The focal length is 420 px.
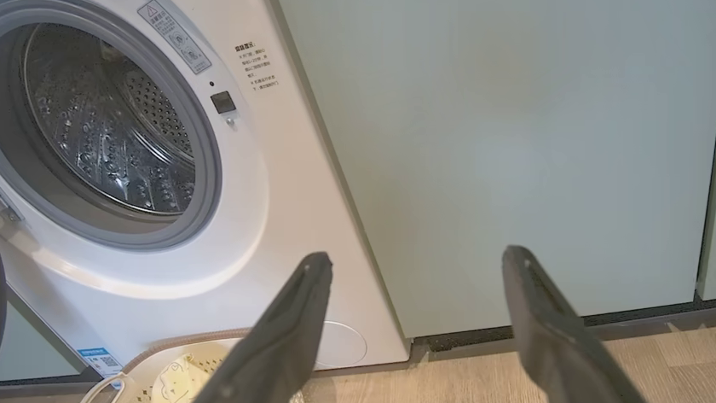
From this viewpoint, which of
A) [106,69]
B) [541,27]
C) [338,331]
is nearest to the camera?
[541,27]

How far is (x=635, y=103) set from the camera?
39.8 cm

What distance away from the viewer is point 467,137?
449 mm

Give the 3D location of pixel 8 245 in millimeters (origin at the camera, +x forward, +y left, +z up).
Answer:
(675, 523, -66)

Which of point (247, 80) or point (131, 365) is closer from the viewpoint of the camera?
point (247, 80)

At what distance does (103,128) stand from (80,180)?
10.8cm

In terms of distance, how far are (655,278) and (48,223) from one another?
0.869 metres

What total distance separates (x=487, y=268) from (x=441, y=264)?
0.063 meters

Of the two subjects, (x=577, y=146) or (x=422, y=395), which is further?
(x=422, y=395)

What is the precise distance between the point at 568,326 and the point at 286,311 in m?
0.053

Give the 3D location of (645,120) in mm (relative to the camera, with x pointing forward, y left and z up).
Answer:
(404, -307, 87)

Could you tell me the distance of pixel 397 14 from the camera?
39.7 centimetres

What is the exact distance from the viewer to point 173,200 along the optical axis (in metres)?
0.641

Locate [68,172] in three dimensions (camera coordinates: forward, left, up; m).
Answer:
(0.659, 0.423, 0.043)

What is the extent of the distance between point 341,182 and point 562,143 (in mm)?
263

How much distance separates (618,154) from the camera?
428mm

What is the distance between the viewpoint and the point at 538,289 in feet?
0.257

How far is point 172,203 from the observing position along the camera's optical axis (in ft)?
2.108

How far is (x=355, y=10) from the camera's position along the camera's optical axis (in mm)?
403

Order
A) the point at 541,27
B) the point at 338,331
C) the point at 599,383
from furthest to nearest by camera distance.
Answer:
the point at 338,331
the point at 541,27
the point at 599,383

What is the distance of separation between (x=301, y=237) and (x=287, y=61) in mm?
227

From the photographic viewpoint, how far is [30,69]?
0.575 m

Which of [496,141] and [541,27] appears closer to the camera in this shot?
[541,27]
